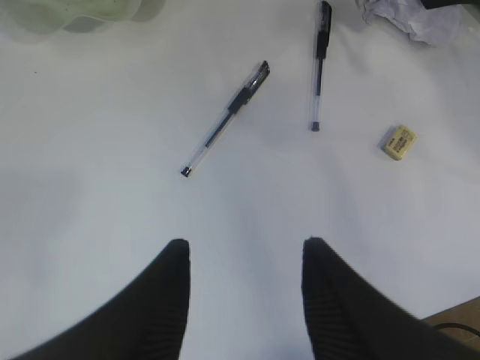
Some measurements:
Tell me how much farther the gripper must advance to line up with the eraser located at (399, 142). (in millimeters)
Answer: The eraser located at (399, 142) is 279 millimeters ahead.
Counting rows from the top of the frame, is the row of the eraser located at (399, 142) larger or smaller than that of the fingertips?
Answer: The row number is smaller for the eraser located at (399, 142).
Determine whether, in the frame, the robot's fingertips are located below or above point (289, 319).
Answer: The robot's fingertips appear above point (289, 319) in the frame.
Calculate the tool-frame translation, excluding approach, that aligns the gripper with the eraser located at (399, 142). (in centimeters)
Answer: Move the gripper 16.5 centimeters to the right and 4.4 centimeters down.
